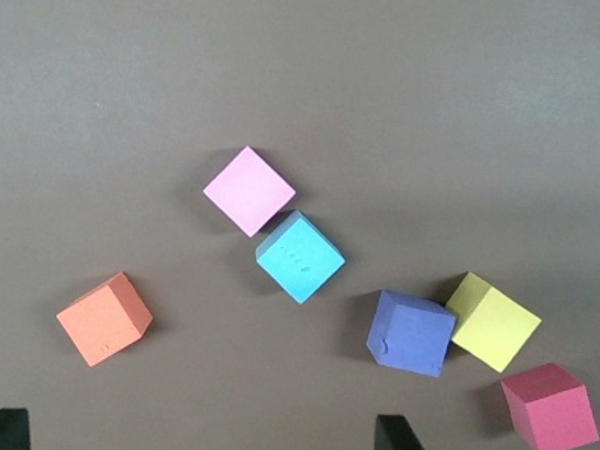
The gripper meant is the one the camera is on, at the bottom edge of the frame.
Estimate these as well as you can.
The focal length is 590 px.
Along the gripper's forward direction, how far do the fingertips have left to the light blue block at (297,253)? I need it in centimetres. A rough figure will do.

Close to 38 cm.

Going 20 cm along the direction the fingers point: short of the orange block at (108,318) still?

yes

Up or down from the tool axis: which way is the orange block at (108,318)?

Shift down.

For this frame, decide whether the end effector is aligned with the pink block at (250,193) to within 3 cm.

no

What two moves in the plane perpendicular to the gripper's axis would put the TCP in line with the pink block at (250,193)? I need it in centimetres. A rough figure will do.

In the gripper frame, pointing the fingers straight at the pink block at (250,193) calls for a shift of 2 cm right and 6 cm up.

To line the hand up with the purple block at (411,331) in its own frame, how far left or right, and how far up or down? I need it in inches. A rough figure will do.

The gripper should go 7 in right and 3 in down.

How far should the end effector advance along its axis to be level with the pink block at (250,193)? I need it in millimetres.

Roughly 382 mm.

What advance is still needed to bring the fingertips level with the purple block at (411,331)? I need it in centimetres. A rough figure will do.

39 cm in the pointing direction.

